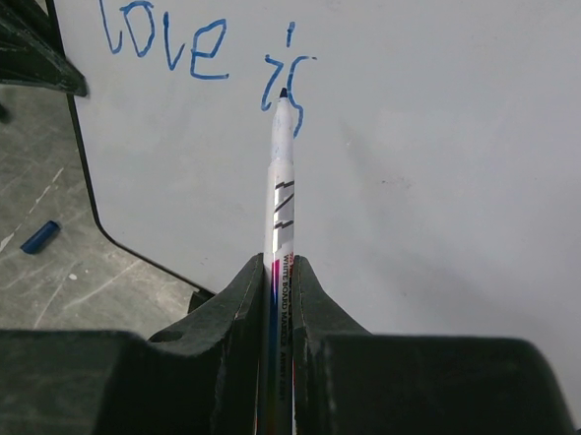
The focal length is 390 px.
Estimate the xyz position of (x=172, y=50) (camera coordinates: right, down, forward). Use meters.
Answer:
(-0.070, -0.100, 0.230)

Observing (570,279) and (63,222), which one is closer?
(570,279)

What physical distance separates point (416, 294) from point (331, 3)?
18.7 cm

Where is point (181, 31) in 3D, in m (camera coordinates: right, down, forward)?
(-0.062, -0.107, 0.221)

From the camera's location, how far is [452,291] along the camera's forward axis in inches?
9.91

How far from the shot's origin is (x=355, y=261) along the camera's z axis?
0.268 meters

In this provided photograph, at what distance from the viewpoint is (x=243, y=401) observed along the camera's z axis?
88 millimetres

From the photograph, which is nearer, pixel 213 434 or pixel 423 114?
pixel 213 434

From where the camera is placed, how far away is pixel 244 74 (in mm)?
221

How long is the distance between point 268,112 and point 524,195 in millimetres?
148

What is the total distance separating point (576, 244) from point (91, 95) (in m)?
0.320

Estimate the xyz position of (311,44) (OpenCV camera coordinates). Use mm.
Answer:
(11, -89, 198)

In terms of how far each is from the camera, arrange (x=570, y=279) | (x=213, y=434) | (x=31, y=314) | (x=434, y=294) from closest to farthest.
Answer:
(x=213, y=434) → (x=570, y=279) → (x=434, y=294) → (x=31, y=314)

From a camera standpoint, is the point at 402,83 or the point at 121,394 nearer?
the point at 121,394

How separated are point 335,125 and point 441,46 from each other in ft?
0.218

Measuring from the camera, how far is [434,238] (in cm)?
23.5

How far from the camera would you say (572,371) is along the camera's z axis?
24.9cm

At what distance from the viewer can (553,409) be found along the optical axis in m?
0.029

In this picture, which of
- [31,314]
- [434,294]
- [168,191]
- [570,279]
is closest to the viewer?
[570,279]

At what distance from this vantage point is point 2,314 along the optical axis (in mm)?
390

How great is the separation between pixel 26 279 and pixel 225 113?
305 mm

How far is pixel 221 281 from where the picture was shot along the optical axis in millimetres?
335

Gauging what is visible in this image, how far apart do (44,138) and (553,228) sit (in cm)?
46.8
